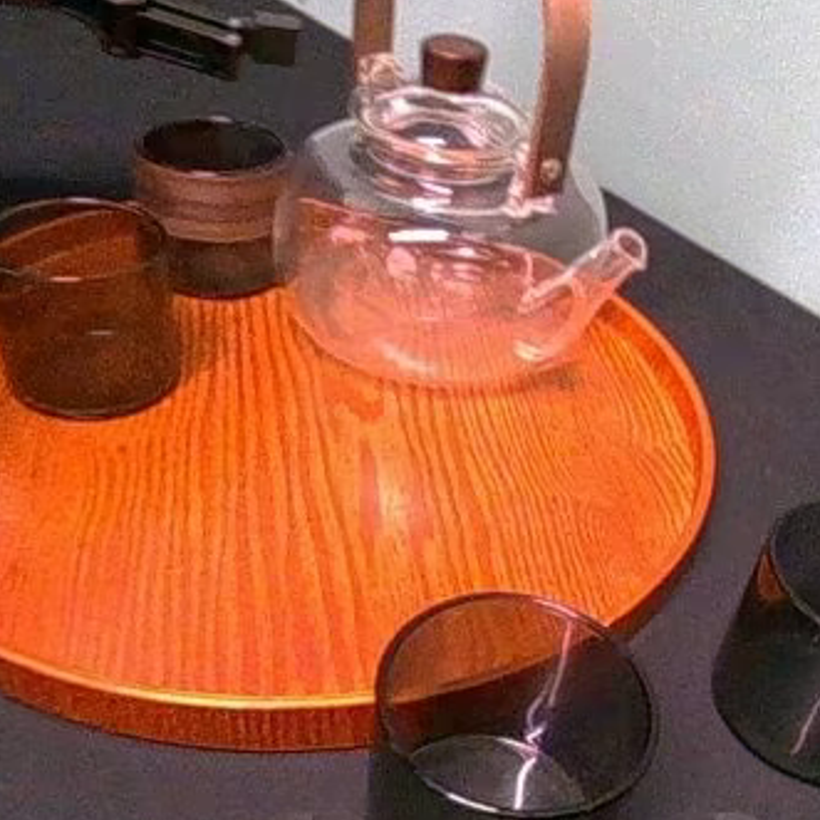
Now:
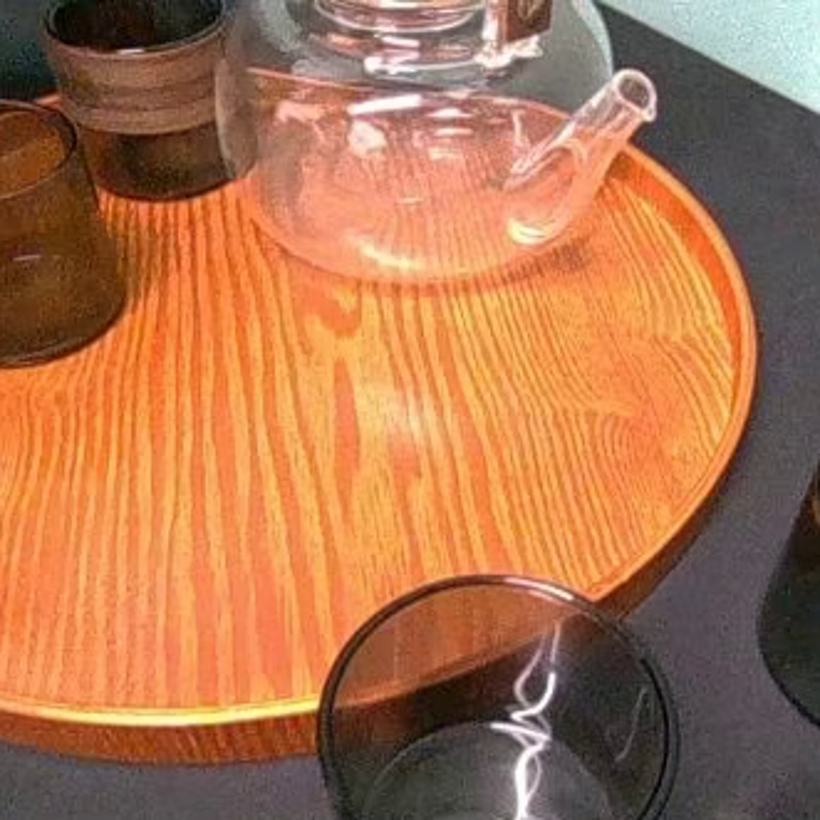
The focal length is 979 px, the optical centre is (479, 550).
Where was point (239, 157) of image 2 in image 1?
[287, 267]
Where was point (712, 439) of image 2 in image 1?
[676, 529]
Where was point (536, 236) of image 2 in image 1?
[536, 354]
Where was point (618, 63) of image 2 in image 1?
[613, 226]
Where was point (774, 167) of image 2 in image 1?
[729, 323]
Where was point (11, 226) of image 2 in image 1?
[95, 302]
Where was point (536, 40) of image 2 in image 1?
[551, 200]
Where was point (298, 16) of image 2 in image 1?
[357, 159]
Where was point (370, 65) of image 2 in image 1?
[412, 204]
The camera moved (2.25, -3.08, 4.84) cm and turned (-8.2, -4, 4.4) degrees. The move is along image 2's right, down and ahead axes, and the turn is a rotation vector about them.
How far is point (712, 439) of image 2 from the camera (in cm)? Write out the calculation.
In image 1: (676, 529)
Lens distortion: small
Corrected for the turn = (676, 529) rotated by (8.2, 4, -4.4) degrees = (744, 368)
Shift in y = 368 − 439 = -71 px
Pixels from centre = 368 − 550 = -182 px
Depth = (focal length × move down − pixels from centre × move ahead) / shift = (979 × (-3.08) − (-182) × 4.84) / (-71) = (-3015.32 − (-880.88)) / (-71) = -2134.44 / (-71) = 30.1 cm
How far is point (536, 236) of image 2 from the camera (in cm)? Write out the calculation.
In image 1: (536, 354)
Lens distortion: small
Corrected for the turn = (536, 354) rotated by (8.2, 4, -4.4) degrees = (587, 195)
Shift in x = 587 − 536 = 51 px
Pixels from centre = 587 − 479 = 108 px
Depth = (focal length × move right − pixels from centre × move ahead) / shift = (979 × 2.25 − 108 × 4.84) / 51 = (2202.75 − 522.72) / 51 = 1680.03 / 51 = 32.9 cm
